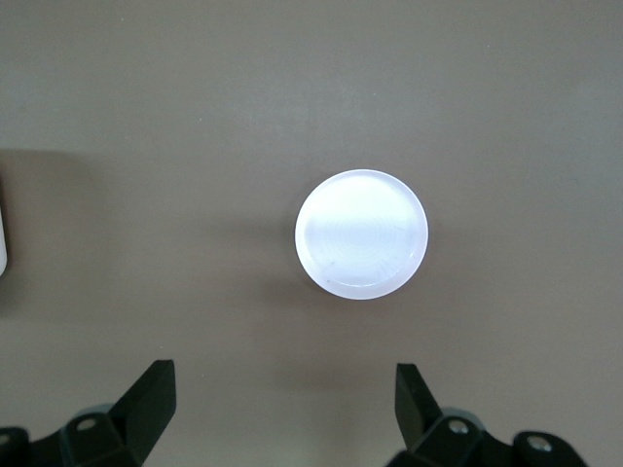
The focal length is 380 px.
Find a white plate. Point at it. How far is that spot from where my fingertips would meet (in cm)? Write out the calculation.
Where the fingertips would meet: at (289, 372), depth ≈ 16.4 cm
White plate: at (361, 234), depth ≈ 53.7 cm
Ahead = object depth - fingertip depth = 53.7 - 16.4 = 37.3 cm
Right of the fingertips ≈ 7.8 cm
Down from the fingertips ≈ -6.0 cm
Total distance = √(ahead² + right² + down²) = √(37.3² + 7.8² + (-6.0)²) = 38.6 cm
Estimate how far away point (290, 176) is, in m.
0.526
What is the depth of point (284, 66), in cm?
50.0
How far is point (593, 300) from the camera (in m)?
0.548
